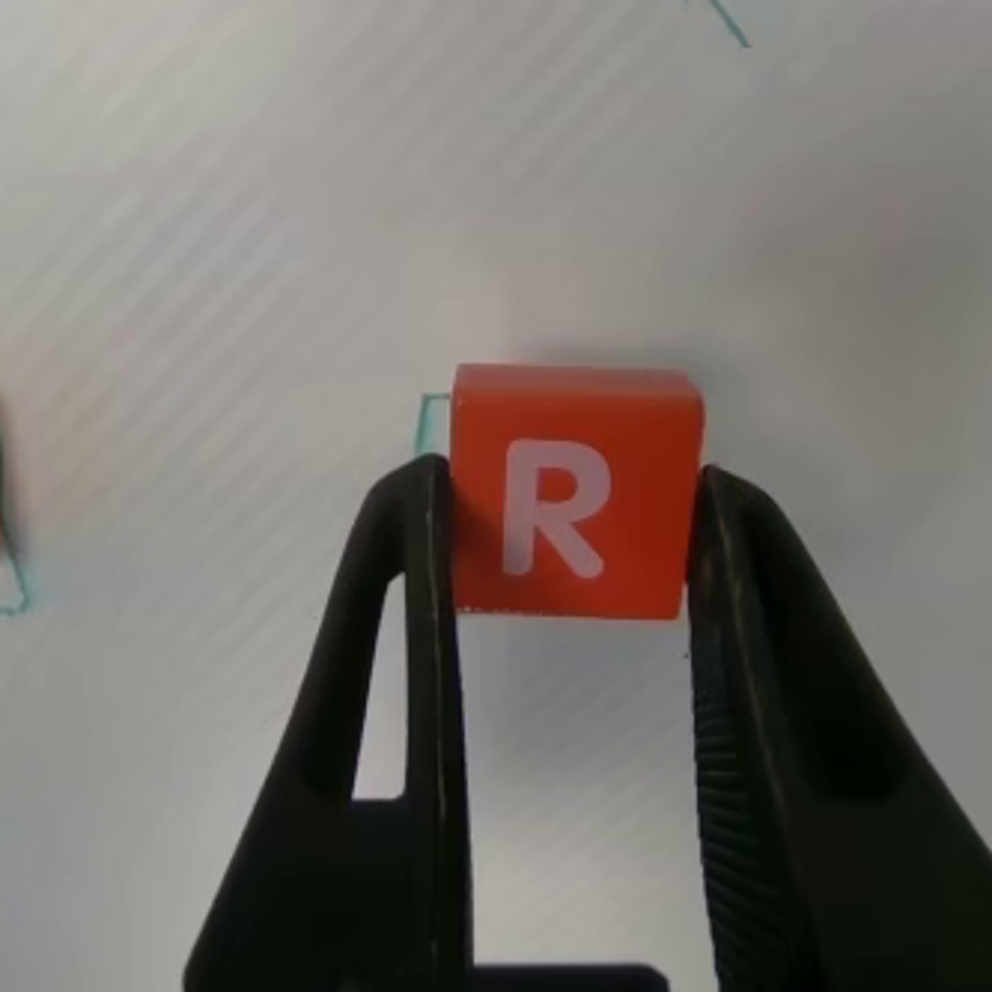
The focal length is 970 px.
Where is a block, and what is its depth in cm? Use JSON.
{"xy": [573, 436], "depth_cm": 11.5}
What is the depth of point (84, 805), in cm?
18.2
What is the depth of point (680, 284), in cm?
14.7
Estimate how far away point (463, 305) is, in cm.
14.8
